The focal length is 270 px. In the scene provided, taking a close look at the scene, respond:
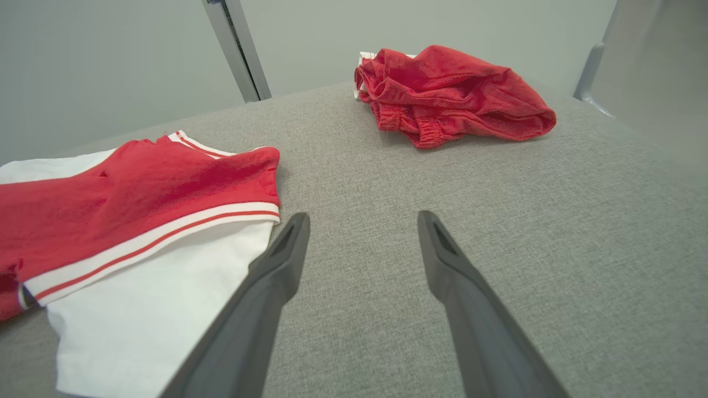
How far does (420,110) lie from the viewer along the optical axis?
0.241m

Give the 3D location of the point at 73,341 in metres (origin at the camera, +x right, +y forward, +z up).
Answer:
(-0.170, 0.155, -0.087)

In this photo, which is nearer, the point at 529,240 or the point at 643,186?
the point at 529,240

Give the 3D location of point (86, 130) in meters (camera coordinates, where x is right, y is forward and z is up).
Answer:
(-0.704, 0.690, 0.179)

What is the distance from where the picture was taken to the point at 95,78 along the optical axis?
0.621m

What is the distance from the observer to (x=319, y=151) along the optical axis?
0.268 m

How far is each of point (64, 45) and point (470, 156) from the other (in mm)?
868

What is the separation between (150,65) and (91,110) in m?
0.206

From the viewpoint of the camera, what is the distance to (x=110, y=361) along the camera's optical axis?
148 mm

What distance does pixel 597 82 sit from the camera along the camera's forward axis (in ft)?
2.785

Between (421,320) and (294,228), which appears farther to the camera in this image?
(421,320)

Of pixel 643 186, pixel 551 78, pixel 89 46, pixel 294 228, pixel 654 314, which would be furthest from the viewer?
pixel 551 78

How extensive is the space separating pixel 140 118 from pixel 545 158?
884mm

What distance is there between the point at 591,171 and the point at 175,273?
0.324 meters

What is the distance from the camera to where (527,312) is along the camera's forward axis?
15.0 centimetres

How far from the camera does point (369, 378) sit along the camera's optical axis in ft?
0.454

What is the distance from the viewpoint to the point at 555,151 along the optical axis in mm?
236

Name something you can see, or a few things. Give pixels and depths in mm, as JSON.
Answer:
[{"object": "jersey", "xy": [133, 210], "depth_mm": 185}]
